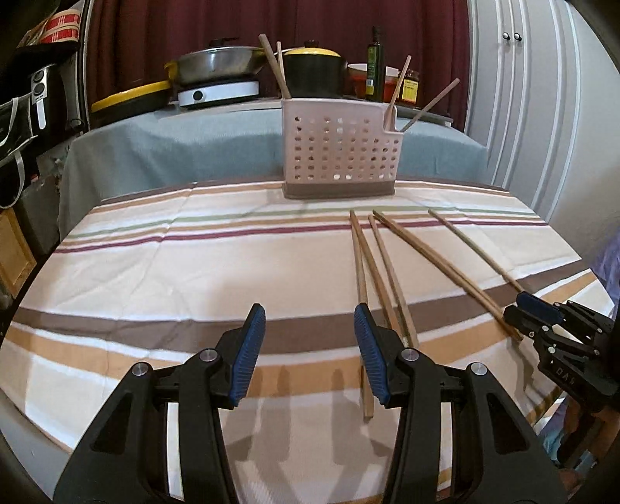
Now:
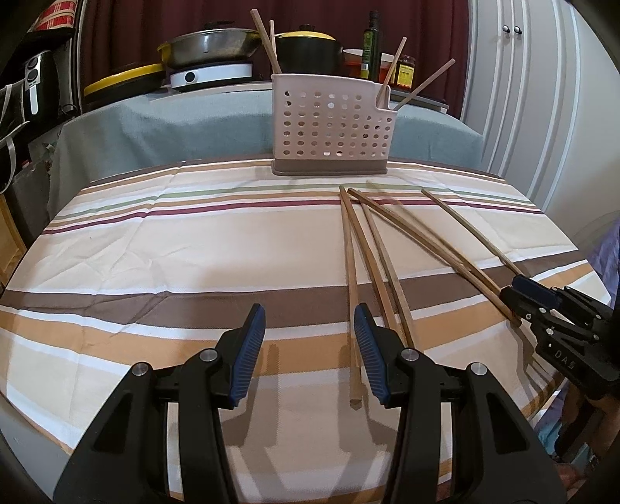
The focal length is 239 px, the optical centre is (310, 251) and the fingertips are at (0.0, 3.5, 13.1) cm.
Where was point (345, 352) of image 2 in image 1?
[357, 374]
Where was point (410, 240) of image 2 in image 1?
[419, 262]
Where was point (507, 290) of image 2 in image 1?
[510, 308]
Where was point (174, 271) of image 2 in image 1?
[196, 298]
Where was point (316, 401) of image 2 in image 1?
[327, 420]
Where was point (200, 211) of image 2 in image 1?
[216, 237]
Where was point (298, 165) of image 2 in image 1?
[309, 188]
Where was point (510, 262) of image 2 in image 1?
[513, 280]
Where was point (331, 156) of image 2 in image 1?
[341, 179]
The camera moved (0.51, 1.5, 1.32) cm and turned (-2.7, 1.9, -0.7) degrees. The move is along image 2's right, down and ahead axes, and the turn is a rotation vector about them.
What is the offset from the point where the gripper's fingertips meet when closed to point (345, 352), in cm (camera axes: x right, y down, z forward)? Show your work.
In image 1: (357, 374)
Lens distortion: too large to triangulate
Estimated depth ≈ 14.0 cm
Right of the camera ≈ 2.2 cm
Down from the camera ≈ 6.4 cm
Offset = (right, down, depth) - fingertips = (2.2, 6.4, 14.0) - (0.0, 3.5, 13.1) = (2.2, 2.9, 0.9) cm
Is that point where the fingertips would close? no
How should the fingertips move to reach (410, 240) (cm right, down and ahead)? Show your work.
In image 1: (419, 262)
Lens distortion: too large to triangulate
Estimated depth ≈ 23.1 cm
Right of the camera ≈ 10.3 cm
Down from the camera ≈ -1.0 cm
Offset = (right, down, depth) - fingertips = (10.3, -1.0, 23.1) - (0.0, 3.5, 13.1) = (10.3, -4.5, 10.0) cm
Is that point where the fingertips would close? no
